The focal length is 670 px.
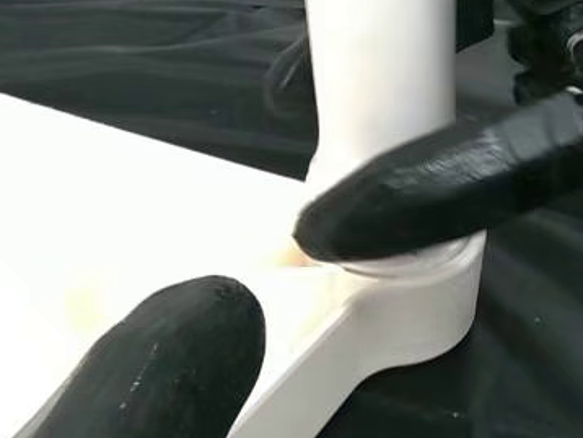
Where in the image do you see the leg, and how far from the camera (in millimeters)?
(378,35), 165 millimeters

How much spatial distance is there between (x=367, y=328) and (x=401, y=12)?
0.093 m

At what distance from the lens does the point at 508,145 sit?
128 mm

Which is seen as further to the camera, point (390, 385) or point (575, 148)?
point (390, 385)

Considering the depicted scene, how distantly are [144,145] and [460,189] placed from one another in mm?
137

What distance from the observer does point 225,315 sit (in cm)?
8.8

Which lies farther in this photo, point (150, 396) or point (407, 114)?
point (407, 114)

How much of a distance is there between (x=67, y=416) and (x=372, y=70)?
0.412ft

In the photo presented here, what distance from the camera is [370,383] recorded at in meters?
0.216

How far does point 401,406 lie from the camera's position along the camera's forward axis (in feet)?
0.675

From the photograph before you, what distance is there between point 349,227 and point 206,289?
0.055 metres

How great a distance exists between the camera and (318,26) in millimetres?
174

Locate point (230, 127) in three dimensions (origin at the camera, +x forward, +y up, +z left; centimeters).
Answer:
(39.7, 5.2, 3.4)

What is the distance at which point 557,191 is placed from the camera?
0.131m

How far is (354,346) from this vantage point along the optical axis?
20.1 cm

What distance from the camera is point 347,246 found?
0.146m

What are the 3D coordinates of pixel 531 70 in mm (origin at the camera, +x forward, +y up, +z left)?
(172, 40, -64)
